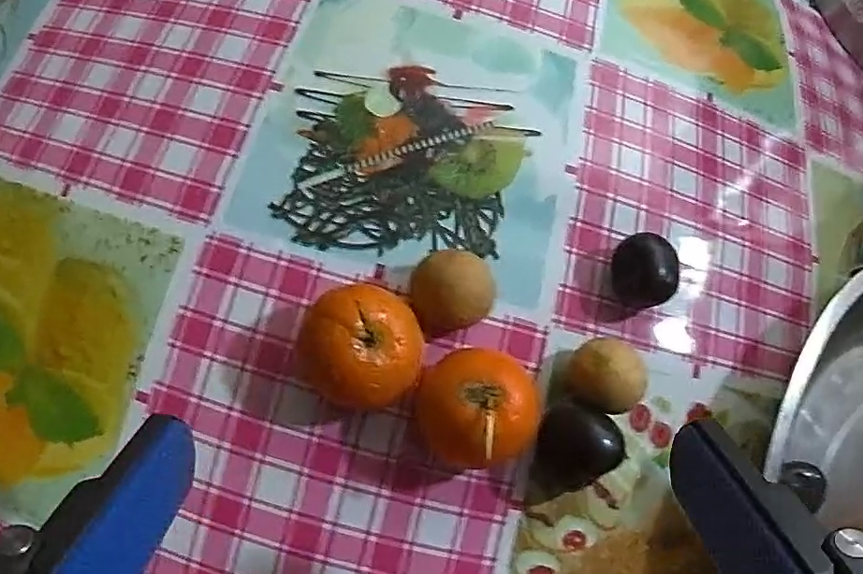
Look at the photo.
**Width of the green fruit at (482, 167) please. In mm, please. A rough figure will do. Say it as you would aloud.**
Twenty-two millimetres.

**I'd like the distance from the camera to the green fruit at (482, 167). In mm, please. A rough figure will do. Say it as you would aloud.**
Two hundred eleven millimetres.

